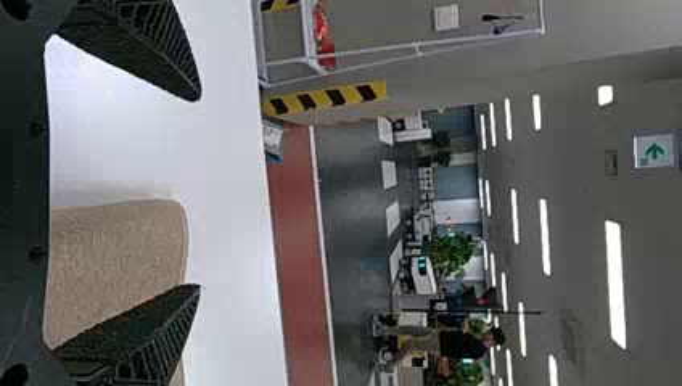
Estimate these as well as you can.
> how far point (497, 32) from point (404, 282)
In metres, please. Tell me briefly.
The distance is about 6.30 m.
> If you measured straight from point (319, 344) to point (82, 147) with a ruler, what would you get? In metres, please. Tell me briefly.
roughly 3.08 m
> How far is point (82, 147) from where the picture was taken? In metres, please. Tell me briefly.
Point (82, 147) sits about 0.27 m away.
